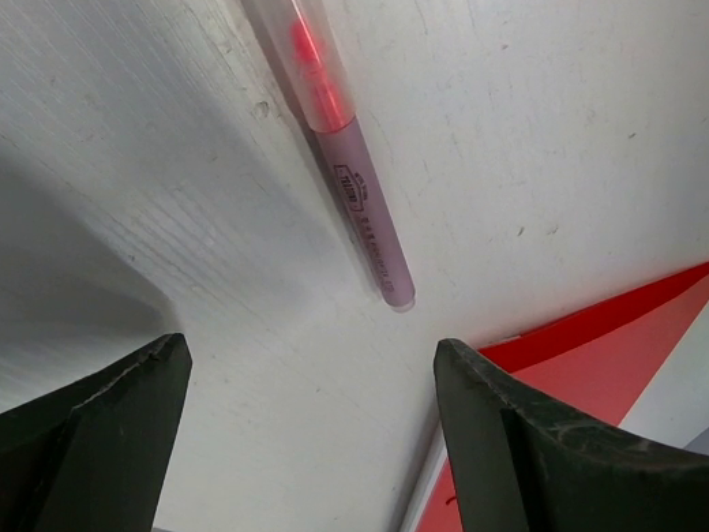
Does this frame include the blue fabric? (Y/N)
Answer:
N.
is the camera less than 30 cm away from pixel (510, 22)
(Y/N)
Answer:
Y.
7 cm — is the slim pink highlighter closer than that to the camera? (Y/N)
Answer 'can't see it' if you can't see it.
Answer:
N.
